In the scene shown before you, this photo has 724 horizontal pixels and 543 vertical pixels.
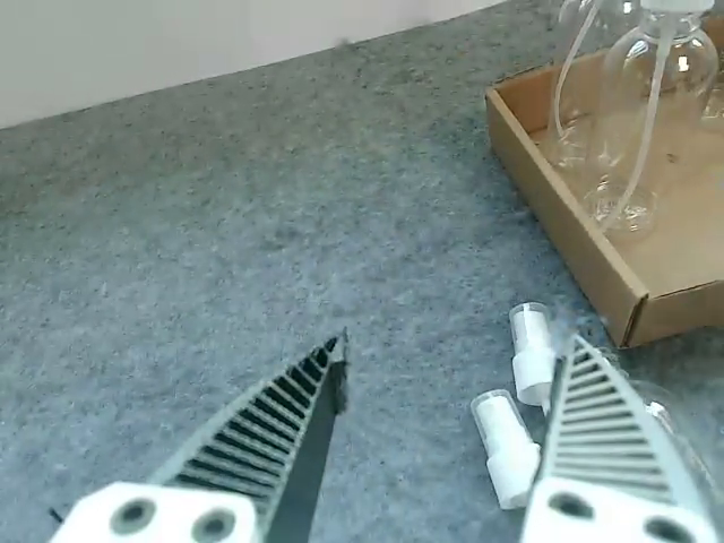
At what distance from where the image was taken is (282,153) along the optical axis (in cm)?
35.8

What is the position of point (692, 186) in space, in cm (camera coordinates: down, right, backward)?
(-4.4, 17.1, -26.5)

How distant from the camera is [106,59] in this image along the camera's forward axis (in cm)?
43.0

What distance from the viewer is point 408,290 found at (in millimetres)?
267

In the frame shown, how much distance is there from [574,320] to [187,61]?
14.70 inches

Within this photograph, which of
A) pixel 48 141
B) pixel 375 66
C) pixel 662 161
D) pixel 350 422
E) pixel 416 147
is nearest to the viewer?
pixel 350 422

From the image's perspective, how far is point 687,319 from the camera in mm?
211

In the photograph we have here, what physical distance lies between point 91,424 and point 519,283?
23.0cm

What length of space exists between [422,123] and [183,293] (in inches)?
7.42

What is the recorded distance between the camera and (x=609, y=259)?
20.4cm

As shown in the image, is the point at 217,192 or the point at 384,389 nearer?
the point at 384,389

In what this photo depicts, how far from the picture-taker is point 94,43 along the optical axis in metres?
0.419

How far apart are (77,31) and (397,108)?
0.271 meters

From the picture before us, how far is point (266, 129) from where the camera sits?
380 mm

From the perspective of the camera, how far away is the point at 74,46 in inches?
16.55

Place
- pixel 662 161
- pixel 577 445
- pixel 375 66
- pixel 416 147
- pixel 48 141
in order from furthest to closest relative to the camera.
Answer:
pixel 48 141 → pixel 375 66 → pixel 416 147 → pixel 662 161 → pixel 577 445

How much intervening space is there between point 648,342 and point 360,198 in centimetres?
17.3

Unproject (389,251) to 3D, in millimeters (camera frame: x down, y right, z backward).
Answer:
(-11, 15, -285)

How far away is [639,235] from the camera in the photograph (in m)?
0.255

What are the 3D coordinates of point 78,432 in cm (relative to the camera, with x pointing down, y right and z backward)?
(8.3, -14.5, -26.2)

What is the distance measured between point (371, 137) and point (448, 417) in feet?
0.658

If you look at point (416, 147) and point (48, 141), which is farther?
point (48, 141)

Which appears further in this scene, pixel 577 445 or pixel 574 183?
pixel 574 183
